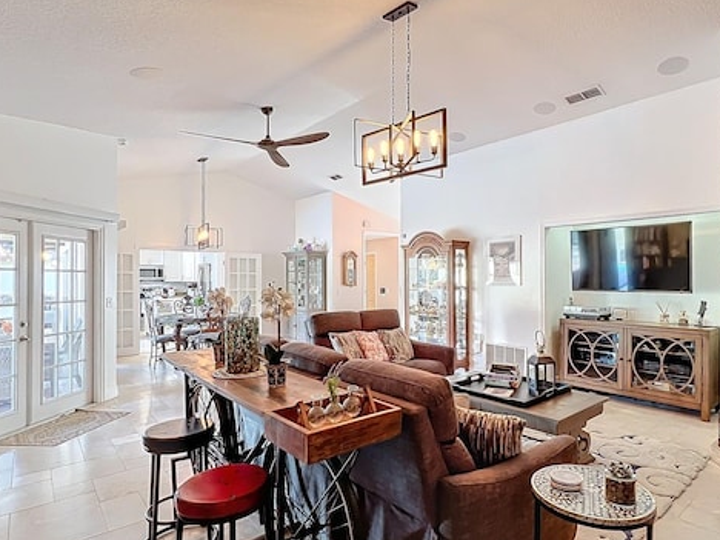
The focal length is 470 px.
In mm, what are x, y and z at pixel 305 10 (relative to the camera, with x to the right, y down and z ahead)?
(-353, -1770, 3321)

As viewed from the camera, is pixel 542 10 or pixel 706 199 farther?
pixel 706 199

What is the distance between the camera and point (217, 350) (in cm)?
260

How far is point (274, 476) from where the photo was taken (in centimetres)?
216

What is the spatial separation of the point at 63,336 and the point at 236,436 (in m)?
3.47

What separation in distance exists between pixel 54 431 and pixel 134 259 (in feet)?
15.1

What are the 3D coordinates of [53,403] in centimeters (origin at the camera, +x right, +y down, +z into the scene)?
(-308, 137, 507)

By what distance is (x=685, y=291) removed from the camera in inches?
181

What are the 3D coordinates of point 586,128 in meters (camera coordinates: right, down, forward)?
(2.61, -1.62, 5.17)

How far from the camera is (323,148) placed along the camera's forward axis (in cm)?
718

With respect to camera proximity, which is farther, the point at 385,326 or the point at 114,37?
the point at 385,326

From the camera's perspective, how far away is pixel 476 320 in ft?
21.3

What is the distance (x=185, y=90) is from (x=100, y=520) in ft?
11.7

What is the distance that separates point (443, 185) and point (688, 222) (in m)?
3.32

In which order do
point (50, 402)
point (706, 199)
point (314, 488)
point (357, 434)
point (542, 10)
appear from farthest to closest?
point (50, 402)
point (706, 199)
point (542, 10)
point (314, 488)
point (357, 434)

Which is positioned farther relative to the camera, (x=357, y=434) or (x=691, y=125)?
(x=691, y=125)

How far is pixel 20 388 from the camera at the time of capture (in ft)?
15.6

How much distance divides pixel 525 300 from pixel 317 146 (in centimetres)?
377

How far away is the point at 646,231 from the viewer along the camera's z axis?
4899 mm

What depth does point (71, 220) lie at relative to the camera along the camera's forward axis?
5242 mm

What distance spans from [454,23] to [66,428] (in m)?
4.98

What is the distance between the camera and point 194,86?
454cm

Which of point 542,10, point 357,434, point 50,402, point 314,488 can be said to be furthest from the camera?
point 50,402
